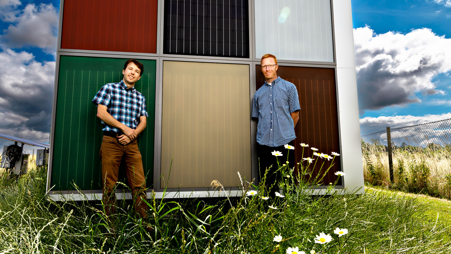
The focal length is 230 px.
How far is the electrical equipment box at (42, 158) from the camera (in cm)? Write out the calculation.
Opposite edges: (41, 149), (41, 165)
Real span ~ 37.5 cm
Span in pixels = 165 - 149 = 16 px
Depth = focal length * real span / span in pixels = 230 * 37.5 / 16 = 539.1 cm
